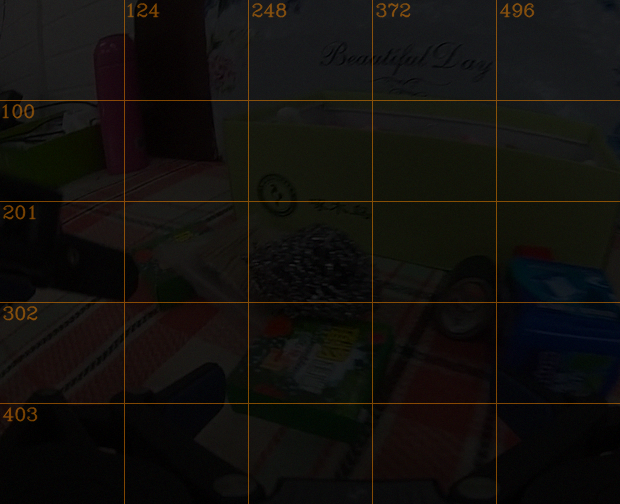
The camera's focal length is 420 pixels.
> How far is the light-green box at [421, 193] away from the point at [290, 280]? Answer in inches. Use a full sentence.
The Euclidean distance from the light-green box at [421, 193] to the point at [290, 280] measures 4.2 inches.
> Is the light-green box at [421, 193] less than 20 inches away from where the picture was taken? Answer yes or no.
yes
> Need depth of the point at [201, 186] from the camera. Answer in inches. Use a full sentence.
Looking through the camera, the point at [201, 186] is about 17.2 inches away.
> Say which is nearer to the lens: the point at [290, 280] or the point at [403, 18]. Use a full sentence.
Between the point at [290, 280] and the point at [403, 18], the one that comes first in depth is the point at [290, 280].
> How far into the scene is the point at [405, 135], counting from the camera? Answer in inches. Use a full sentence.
The photo places the point at [405, 135] at a depth of 9.2 inches.
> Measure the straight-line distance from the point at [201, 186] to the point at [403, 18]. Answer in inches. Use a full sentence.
The distance separating the point at [201, 186] and the point at [403, 18] is roughly 10.6 inches.
